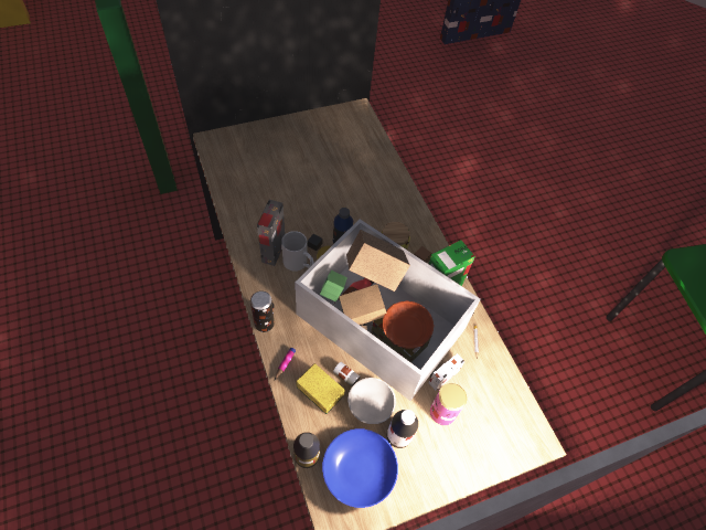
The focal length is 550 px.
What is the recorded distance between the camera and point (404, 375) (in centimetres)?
131.3

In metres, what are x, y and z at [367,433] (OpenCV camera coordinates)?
(0.035, 0.397, 1.307)

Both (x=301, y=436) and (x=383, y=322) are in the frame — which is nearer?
(x=301, y=436)

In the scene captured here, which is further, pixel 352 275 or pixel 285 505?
pixel 285 505

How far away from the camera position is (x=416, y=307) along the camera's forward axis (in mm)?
1426

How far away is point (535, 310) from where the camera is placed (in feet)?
7.438

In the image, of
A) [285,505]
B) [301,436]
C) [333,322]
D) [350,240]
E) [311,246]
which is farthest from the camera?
[285,505]

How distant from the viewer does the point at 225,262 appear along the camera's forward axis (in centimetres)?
229.6

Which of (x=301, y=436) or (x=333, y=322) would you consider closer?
(x=301, y=436)

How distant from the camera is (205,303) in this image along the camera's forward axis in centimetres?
218.7

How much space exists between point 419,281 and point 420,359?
0.677ft

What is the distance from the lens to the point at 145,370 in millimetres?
2021

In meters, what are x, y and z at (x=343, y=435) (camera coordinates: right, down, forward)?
(-0.022, 0.400, 1.298)

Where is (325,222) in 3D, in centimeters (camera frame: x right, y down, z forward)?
(-8.2, -12.9, 168.0)

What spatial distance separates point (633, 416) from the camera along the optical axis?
2.048 metres

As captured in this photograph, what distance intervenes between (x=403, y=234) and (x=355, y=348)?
1.181ft

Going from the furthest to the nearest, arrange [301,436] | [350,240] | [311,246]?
[311,246] → [350,240] → [301,436]

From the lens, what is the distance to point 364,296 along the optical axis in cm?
139.0

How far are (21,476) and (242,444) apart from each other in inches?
27.89

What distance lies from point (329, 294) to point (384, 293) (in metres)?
0.215

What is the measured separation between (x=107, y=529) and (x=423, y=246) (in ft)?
4.324

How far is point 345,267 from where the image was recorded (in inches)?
62.66

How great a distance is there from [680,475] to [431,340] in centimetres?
117.1
